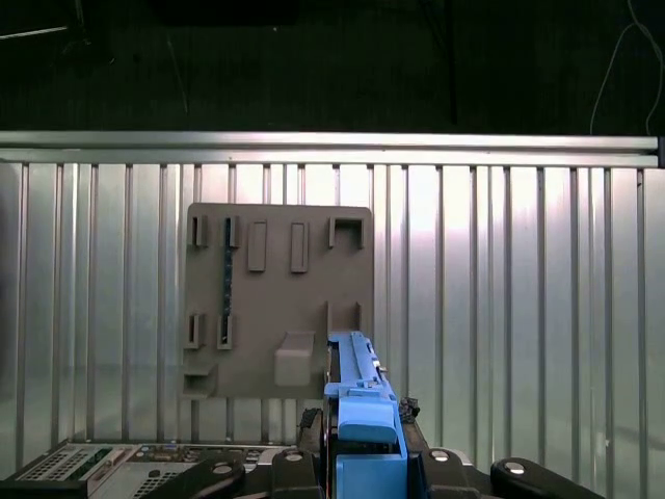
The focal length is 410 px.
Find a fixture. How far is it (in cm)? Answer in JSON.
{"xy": [275, 282], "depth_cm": 45.8}
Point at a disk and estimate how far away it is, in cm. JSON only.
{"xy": [355, 386], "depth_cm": 15.4}
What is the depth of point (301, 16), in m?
1.296
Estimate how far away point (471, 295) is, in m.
0.473
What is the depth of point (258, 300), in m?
0.458
